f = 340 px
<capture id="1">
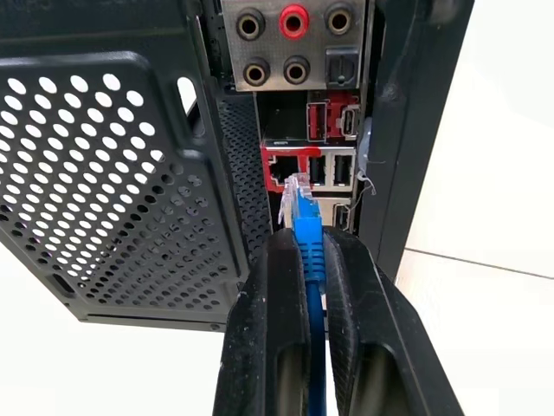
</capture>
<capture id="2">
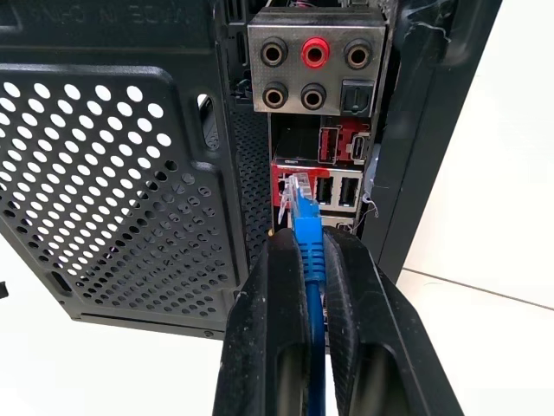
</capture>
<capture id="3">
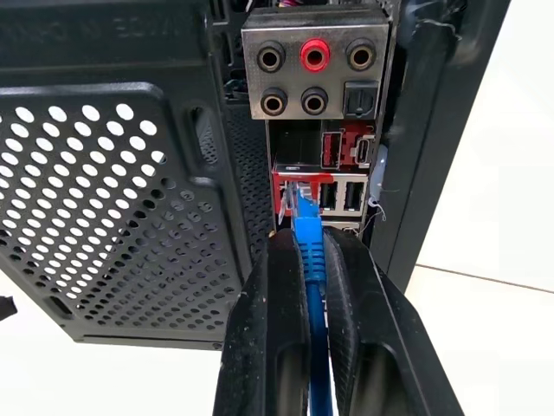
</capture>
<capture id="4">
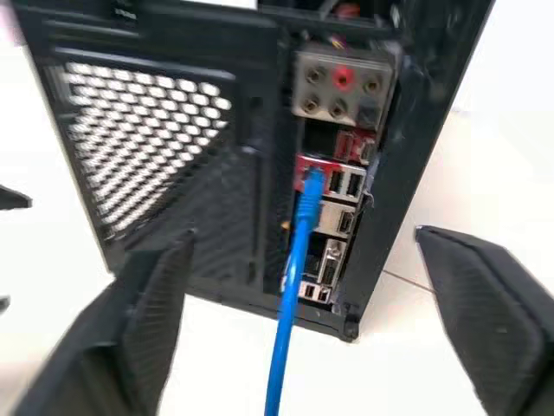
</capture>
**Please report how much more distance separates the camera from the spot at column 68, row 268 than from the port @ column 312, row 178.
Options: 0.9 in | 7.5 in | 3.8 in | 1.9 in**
3.8 in

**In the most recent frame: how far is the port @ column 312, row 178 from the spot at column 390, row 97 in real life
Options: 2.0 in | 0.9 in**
2.0 in

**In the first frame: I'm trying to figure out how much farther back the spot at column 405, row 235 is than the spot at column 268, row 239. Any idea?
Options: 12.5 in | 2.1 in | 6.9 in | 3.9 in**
2.1 in

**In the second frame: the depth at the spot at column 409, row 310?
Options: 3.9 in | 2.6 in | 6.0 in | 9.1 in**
2.6 in

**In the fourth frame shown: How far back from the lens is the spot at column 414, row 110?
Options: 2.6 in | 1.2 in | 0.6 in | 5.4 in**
5.4 in

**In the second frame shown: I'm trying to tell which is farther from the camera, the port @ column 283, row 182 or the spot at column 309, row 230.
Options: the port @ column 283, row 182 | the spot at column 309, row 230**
the port @ column 283, row 182

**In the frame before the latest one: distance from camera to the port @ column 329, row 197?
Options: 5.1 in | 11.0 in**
5.1 in

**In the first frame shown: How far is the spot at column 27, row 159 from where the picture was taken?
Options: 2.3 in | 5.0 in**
5.0 in

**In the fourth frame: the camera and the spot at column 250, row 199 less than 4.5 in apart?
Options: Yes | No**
No

